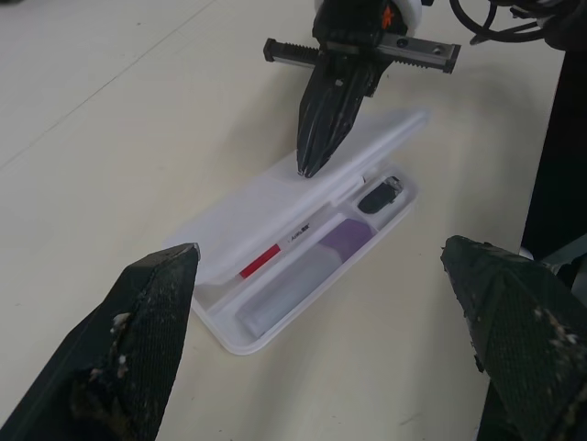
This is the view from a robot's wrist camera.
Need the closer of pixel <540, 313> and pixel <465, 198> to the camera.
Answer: pixel <540, 313>
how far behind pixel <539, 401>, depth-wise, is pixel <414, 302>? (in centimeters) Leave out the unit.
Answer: 20.3
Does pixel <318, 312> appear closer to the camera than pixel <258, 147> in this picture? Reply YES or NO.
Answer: YES
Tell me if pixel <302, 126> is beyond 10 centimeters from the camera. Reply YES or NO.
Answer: YES
